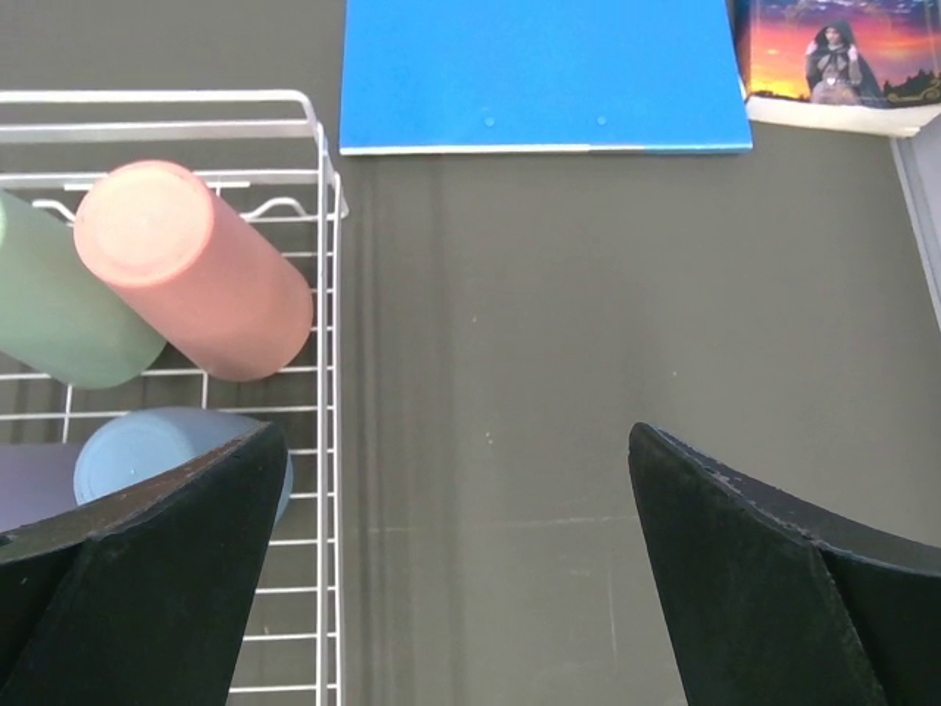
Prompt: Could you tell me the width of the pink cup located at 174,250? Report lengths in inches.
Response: I'd put it at 2.6 in.

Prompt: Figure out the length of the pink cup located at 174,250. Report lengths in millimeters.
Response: Maybe 140 mm.

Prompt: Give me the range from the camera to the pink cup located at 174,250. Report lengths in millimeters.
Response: About 242 mm from the camera.

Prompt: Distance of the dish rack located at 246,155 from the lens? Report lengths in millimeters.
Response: It's 446 mm away.

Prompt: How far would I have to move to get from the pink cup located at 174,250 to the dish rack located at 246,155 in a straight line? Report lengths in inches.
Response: The distance is about 9.4 in.

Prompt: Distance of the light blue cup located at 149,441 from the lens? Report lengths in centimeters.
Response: 24.5 cm from the camera.

